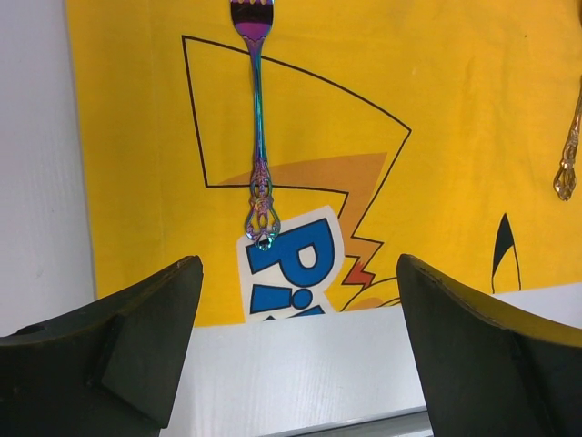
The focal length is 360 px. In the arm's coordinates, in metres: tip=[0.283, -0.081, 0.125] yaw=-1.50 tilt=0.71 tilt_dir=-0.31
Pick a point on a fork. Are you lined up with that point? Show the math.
Fork: at (259, 137)
Spot straight below the gripper: (253, 215)
Offset right in the image ≈ 0.006 m
Offset up in the image ≈ 0.054 m
Image right, in the arm's axes = (cos(yaw), sin(yaw)) = (cos(-1.50), sin(-1.50)) = (0.071, -0.997)
Image up, in the arm's axes = (-sin(yaw), cos(yaw)) = (0.997, 0.071)
Move = offset right × image right + offset up × image up = 0.006 × (0.071, -0.997) + 0.054 × (0.997, 0.071) = (0.054, -0.002) m
New position = tip + move = (0.283, -0.081) + (0.054, -0.002) = (0.337, -0.083) m
Distance to move = √(0.054² + (-0.002)²) = 0.054 m
Lined up (within 0.02 m)? 0.054 ≥ 0.02, so no
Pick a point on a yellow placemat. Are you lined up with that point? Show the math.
Yellow placemat: at (436, 91)
Spot straight below the gripper: (253, 215)
Offset right in the image ≈ 0.141 m
Offset up in the image ≈ 0.086 m
Image right, in the arm's axes = (cos(yaw), sin(yaw)) = (cos(-1.50), sin(-1.50)) = (0.071, -0.997)
Image up, in the arm's axes = (-sin(yaw), cos(yaw)) = (0.997, 0.071)
Move = offset right × image right + offset up × image up = 0.141 × (0.071, -0.997) + 0.086 × (0.997, 0.071) = (0.096, -0.134) m
New position = tip + move = (0.283, -0.081) + (0.096, -0.134) = (0.379, -0.215) m
Distance to move = √(0.096² + (-0.134)²) = 0.165 m
Lined up (within 0.02 m)? 0.165 ≥ 0.02, so no
